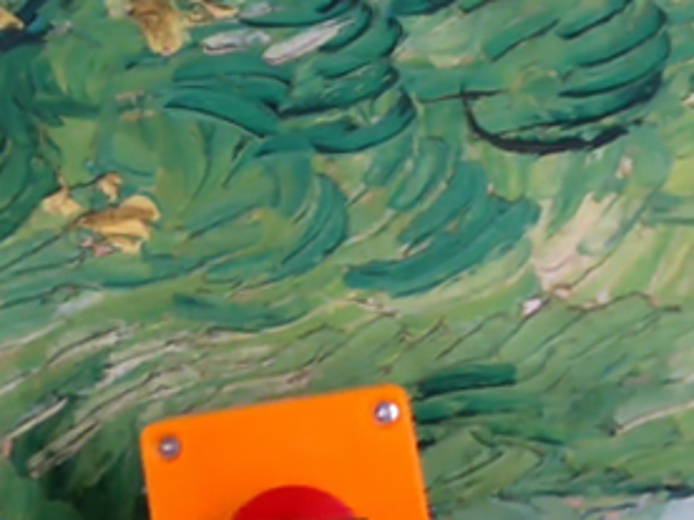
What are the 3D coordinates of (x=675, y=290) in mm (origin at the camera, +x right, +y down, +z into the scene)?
(104, 10, 368)

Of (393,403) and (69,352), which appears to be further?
(69,352)

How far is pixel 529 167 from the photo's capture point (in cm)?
37.0

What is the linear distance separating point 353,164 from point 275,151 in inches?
1.01

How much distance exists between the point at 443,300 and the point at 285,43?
0.099 meters

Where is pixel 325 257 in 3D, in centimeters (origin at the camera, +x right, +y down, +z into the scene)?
(-0.7, -0.1, 36.7)

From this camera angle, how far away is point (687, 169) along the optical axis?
0.371 m

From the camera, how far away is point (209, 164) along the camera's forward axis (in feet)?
1.209

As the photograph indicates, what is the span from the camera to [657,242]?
369mm

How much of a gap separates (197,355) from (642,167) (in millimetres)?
156

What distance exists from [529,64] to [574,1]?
0.025 m

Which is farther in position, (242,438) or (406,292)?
(406,292)

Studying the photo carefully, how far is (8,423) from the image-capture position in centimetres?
36.1

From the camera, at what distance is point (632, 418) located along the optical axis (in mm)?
365

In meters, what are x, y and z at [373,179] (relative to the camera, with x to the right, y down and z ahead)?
(0.009, -0.026, 0.369)

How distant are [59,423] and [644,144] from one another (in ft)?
0.686

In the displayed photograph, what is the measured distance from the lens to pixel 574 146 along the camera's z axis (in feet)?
1.216

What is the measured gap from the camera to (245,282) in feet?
1.200

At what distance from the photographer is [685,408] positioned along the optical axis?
1.198 feet

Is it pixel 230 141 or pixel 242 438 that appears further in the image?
pixel 230 141

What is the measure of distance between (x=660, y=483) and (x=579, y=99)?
0.125 meters
